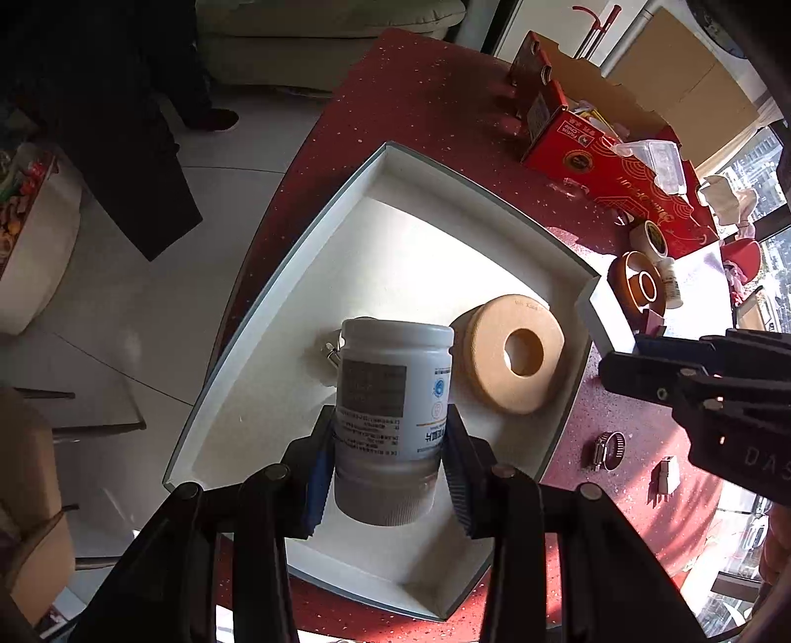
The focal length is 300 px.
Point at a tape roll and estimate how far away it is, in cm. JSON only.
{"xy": [514, 322], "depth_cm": 19.6}
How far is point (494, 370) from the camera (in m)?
0.187
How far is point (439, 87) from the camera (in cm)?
27.0
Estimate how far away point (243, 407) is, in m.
0.182
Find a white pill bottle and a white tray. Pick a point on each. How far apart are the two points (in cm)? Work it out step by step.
White pill bottle: at (394, 374), depth ≈ 8.8 cm
White tray: at (410, 242), depth ≈ 21.8 cm
Offset in the image plane ≈ 8.3 cm
Depth offset = 21.8 − 8.8 = 13.0 cm
Total distance = √(offset in the image plane² + depth offset²) = √(8.3² + 13.0²) = 15.4 cm
